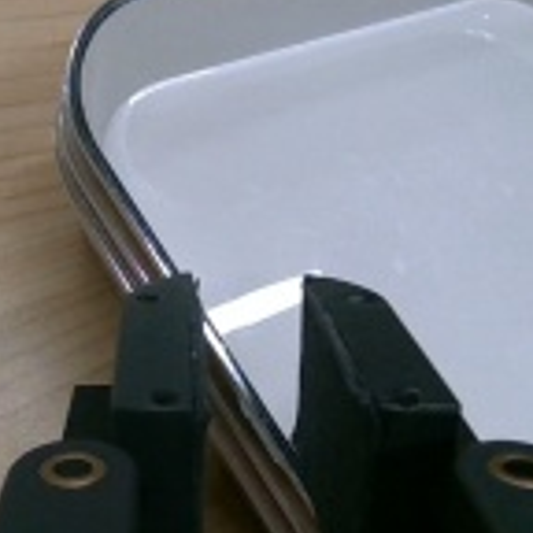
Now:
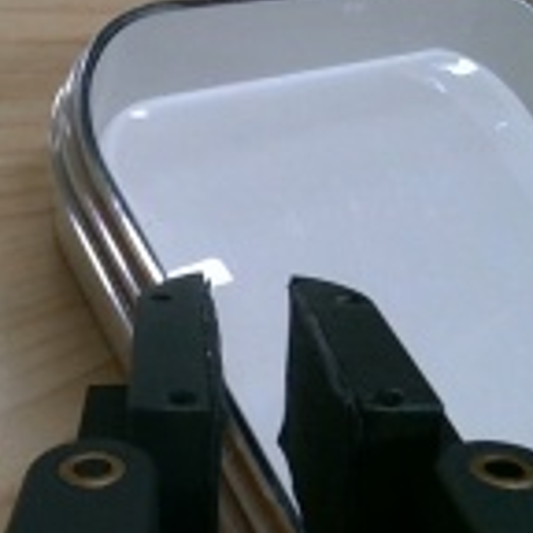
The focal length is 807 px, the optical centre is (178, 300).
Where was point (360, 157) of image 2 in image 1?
[411, 116]
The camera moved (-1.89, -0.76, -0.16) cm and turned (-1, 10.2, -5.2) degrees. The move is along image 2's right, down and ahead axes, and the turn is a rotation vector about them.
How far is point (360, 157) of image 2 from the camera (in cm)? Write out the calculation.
Match in image 1: (411, 116)
Lens distortion: small
Without the rotation = (411, 116) rotated by (1, -10.2, 5.2) degrees = (278, 123)
Disparity in x = 278 − 360 = -82 px
Pixels from centre = 278 − 178 = 100 px
Depth = (focal length × move right − pixels from centre × move ahead) ÷ disparity = (807 × (-1.89) − 100 × (-0.16)) ÷ (-82) = (-1525.23 − (-16)) ÷ (-82) = -1509.23 ÷ (-82) = 18.4 cm
